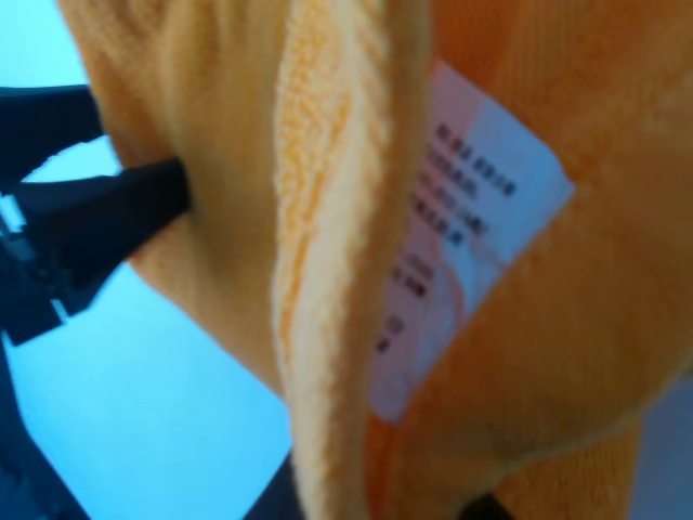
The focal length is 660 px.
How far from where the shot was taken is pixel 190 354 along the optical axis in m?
0.375

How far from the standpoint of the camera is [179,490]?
45.4cm

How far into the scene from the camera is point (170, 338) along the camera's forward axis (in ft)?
1.281

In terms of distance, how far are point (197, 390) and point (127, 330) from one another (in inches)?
3.64

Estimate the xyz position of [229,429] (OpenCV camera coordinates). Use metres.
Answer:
(-0.066, 0.093, 0.366)

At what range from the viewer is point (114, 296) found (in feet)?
1.456

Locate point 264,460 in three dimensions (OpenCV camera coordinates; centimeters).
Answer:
(-4.4, 10.3, 34.2)

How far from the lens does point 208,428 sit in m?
0.387

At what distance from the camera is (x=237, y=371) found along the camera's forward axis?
1.100ft

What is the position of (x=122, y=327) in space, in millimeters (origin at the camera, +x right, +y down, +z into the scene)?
(-153, 45, 449)

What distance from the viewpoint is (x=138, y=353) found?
17.37 inches

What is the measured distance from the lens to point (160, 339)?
0.403m

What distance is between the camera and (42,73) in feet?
1.378
